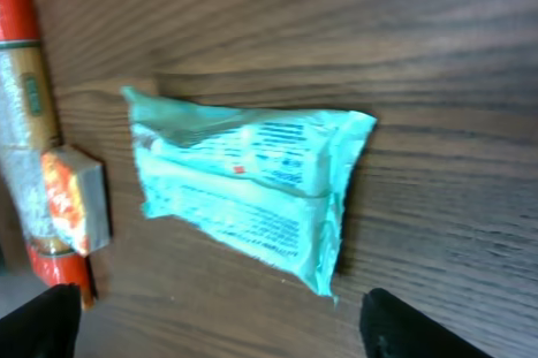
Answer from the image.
What's the vertical misalignment between the gripper heading and the teal packet at (x=243, y=168), seen in the wrist cam? Give it in centimetres. Tell me briefly.
=> Estimate: 0.5 cm up.
Lateral offset, tool tip to the teal packet at (x=243, y=168)? Give it in centimetres. Tell me briefly.
=> About 0.9 cm to the right, I think.
fingertips to the teal packet at (x=243, y=168), forward component along the approach axis only? Give it in centimetres. Tell me briefly.
=> 7.2 cm from the fingertips.
